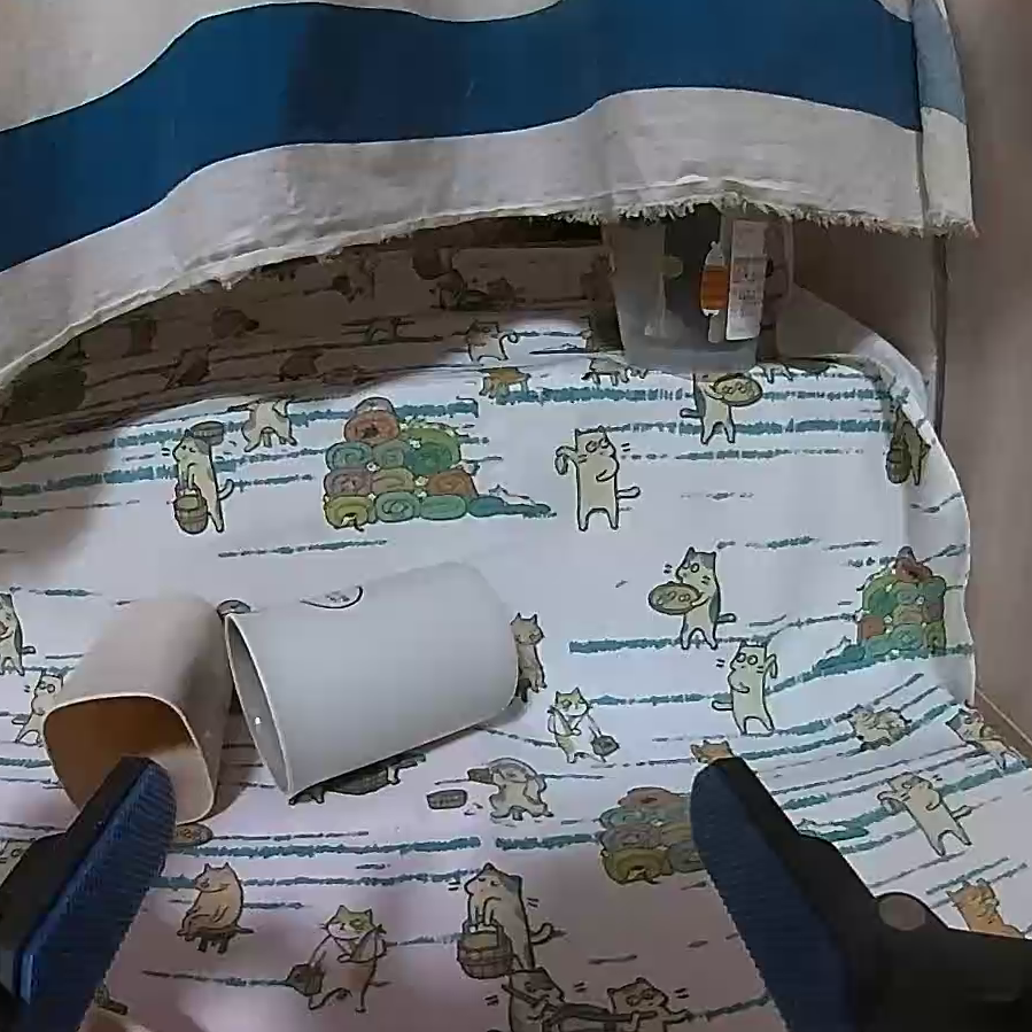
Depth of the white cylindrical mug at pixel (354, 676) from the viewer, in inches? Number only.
10.7

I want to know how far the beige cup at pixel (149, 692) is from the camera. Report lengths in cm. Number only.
25.6

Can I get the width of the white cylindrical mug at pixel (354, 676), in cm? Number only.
7.2

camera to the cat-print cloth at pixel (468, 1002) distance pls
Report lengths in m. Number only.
0.192

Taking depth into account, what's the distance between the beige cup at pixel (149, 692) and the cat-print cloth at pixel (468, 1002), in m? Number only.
0.164

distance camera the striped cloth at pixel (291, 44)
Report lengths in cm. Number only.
21.5

